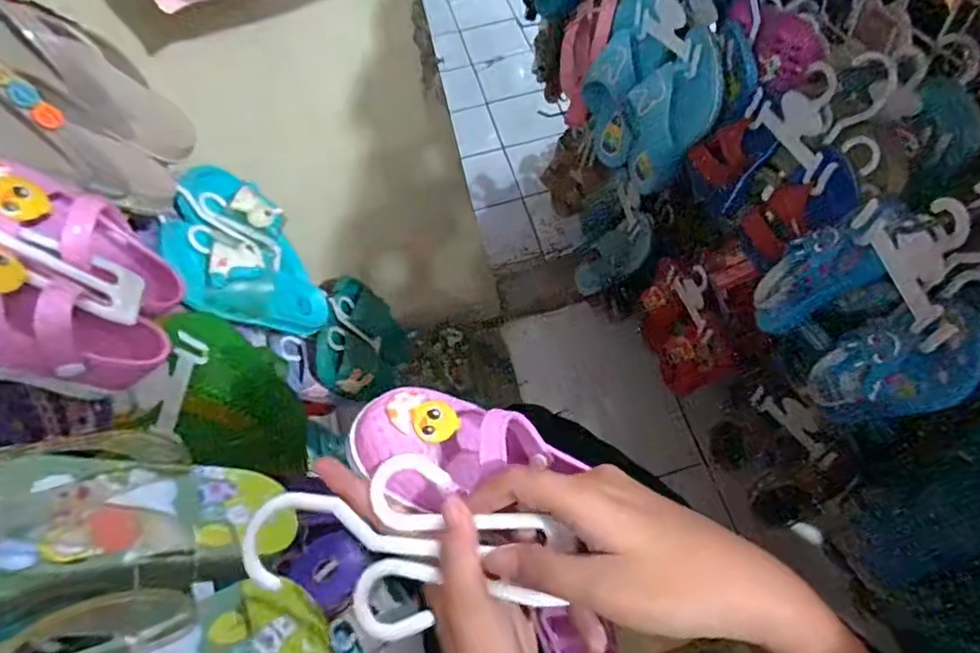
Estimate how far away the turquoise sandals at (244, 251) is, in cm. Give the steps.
Edge pixels: (204, 165), (291, 335)
True size ≈ 22.6 cm
Apparent size = √((291 − 204)² + (335 − 165)²) = 191 px
Focal length ≈ 570 px
Distance from the camera = focal length × true size / apparent size = 570 × 22.6 / 191 = 67.4 cm
